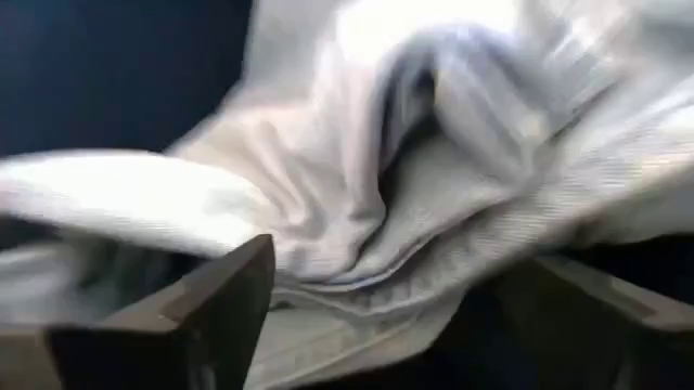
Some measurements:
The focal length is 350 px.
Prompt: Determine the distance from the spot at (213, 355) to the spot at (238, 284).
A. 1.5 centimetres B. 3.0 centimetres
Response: A. 1.5 centimetres

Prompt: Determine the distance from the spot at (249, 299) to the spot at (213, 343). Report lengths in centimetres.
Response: 1.7 centimetres

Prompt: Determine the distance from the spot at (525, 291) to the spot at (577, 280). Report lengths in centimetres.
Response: 1.6 centimetres

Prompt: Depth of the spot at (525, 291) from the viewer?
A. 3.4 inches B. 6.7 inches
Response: A. 3.4 inches

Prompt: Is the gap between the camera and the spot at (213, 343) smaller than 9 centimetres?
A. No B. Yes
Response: B. Yes

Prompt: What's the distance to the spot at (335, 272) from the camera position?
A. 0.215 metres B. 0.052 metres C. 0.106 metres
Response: C. 0.106 metres

